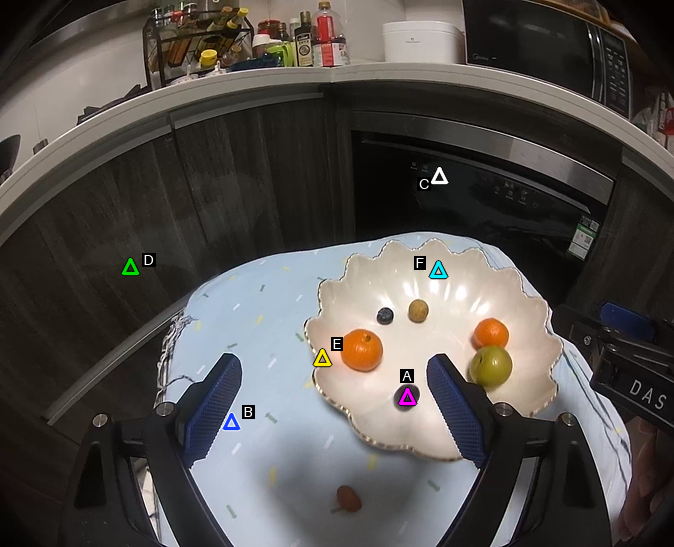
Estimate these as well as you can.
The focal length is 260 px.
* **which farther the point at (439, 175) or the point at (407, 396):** The point at (439, 175).
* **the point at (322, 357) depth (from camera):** 24.5 centimeters.
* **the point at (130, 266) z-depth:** 35.0 centimeters.
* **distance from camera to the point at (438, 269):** 34.1 centimeters.
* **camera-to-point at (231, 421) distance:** 23.8 centimeters.
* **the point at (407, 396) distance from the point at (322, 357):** 9.3 centimeters.
